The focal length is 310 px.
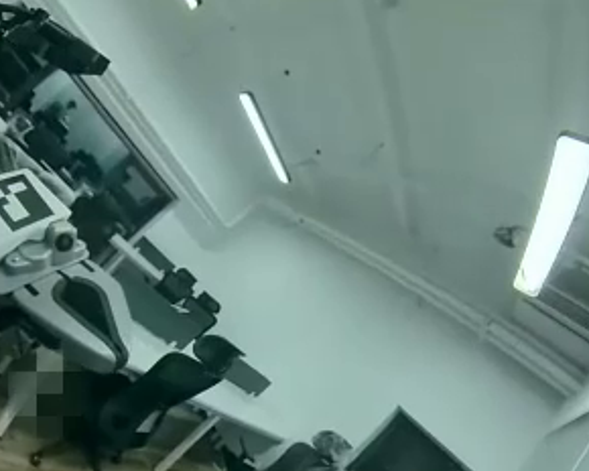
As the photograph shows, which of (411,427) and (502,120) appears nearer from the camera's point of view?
(502,120)

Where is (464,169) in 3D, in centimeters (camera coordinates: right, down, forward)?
(161.7, -71.4, 285.1)

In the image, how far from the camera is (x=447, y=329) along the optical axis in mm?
3200

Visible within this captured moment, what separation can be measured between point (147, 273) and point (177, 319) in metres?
2.66

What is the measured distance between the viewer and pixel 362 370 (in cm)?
319.7

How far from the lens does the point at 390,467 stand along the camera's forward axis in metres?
2.49

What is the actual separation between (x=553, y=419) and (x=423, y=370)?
56.73 inches

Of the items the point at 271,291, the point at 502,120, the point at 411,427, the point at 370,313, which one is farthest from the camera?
the point at 271,291

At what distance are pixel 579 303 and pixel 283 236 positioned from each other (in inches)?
168.67

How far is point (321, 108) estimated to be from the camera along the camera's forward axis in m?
3.82

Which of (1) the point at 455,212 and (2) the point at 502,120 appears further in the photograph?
(1) the point at 455,212

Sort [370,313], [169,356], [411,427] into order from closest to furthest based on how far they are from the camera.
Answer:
[169,356]
[411,427]
[370,313]

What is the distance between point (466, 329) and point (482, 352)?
13.18 inches

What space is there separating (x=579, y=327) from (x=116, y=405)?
3461 mm

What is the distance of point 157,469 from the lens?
1821 millimetres

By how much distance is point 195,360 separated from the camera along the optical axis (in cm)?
145.9

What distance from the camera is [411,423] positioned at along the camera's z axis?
276.2cm

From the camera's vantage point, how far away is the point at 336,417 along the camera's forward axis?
289.0cm

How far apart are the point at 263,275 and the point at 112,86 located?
3.57m

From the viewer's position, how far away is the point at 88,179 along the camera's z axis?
15.324ft

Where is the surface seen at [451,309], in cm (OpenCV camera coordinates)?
(170.3, 72.6, 300.8)

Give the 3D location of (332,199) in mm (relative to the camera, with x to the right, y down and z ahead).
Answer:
(558, -542, 4736)

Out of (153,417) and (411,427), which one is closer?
(153,417)
